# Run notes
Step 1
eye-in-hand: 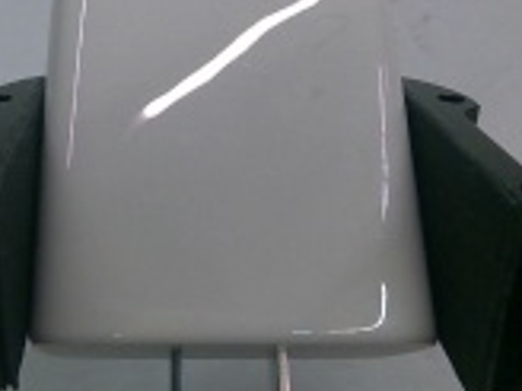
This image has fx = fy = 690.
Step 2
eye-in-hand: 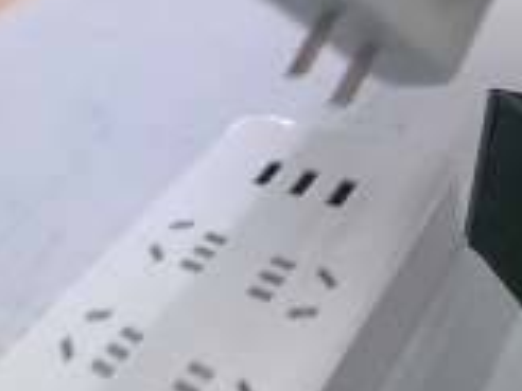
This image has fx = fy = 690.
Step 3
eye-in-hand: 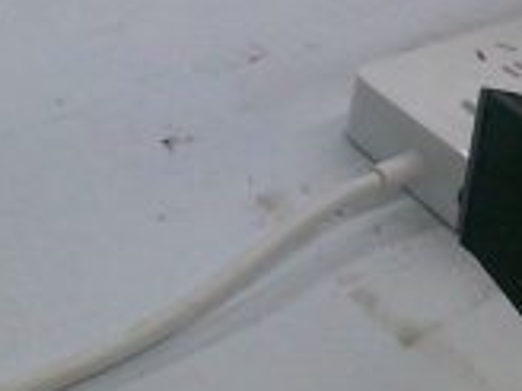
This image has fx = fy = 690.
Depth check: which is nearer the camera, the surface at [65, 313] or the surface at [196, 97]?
the surface at [65, 313]
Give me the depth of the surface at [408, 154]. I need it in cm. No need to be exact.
25 centimetres
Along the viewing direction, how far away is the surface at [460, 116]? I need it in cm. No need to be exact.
25 centimetres
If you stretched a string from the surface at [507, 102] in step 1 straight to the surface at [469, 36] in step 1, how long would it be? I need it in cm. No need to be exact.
2 centimetres
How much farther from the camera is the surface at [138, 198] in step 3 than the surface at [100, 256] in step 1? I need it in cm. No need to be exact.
18 centimetres
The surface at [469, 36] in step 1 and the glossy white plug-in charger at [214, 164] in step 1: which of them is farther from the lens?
the surface at [469, 36] in step 1
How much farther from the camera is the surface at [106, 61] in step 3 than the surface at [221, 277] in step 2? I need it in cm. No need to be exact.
11 centimetres
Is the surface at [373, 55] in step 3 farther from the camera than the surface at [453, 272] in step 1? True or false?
true
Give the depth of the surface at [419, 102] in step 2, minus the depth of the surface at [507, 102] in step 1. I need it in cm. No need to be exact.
14 centimetres
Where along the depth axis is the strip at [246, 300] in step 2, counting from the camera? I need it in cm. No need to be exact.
20 centimetres
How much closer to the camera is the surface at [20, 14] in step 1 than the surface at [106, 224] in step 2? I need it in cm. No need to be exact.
11 centimetres
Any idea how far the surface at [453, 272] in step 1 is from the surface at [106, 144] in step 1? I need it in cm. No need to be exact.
4 centimetres
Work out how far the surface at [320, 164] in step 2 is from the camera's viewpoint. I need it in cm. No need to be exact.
24 centimetres
